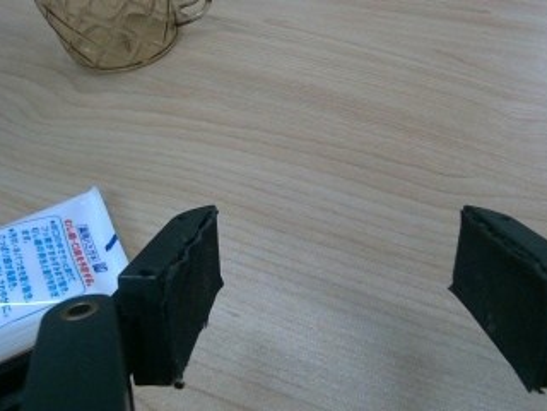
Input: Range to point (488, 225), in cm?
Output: 8.1
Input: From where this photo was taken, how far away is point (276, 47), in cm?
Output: 23.8
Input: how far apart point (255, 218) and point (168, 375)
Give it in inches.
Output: 3.7
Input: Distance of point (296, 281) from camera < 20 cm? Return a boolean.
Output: true
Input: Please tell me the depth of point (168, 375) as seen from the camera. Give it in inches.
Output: 2.9
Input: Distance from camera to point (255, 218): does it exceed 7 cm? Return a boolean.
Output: true
